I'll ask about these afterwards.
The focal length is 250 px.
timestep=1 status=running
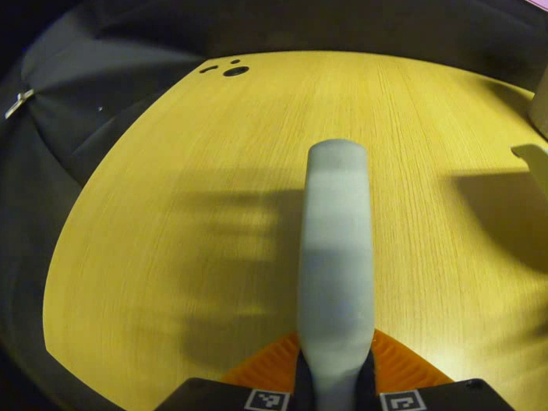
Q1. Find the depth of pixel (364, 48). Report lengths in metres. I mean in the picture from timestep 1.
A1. 0.375 m

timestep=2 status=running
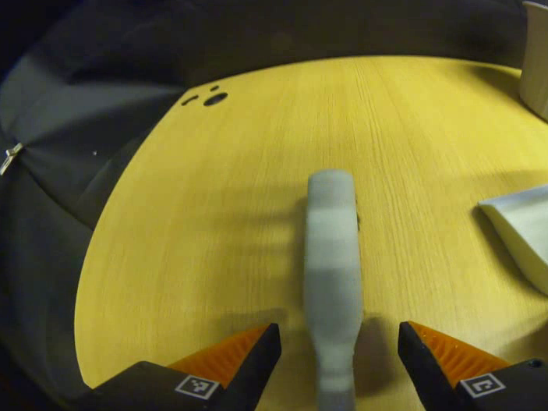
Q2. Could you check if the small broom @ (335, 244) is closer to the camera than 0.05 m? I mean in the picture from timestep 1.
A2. No

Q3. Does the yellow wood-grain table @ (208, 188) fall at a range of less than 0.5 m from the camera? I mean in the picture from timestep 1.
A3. Yes

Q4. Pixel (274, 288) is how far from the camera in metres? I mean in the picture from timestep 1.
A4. 0.169 m

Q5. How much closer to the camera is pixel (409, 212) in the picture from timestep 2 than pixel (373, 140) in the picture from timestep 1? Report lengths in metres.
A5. 0.053 m

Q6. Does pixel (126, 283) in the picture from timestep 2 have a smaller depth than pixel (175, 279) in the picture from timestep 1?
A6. No

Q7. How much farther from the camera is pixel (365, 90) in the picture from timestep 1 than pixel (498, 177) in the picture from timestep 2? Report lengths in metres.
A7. 0.125 m

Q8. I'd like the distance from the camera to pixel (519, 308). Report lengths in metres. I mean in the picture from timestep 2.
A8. 0.100 m

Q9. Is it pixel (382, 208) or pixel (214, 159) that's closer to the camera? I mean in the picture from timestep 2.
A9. Pixel (382, 208)

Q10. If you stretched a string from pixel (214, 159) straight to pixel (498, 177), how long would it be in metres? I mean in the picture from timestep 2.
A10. 0.318 m

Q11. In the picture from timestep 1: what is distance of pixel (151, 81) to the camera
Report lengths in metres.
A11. 0.355 m

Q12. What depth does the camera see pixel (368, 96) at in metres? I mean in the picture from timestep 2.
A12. 0.299 m

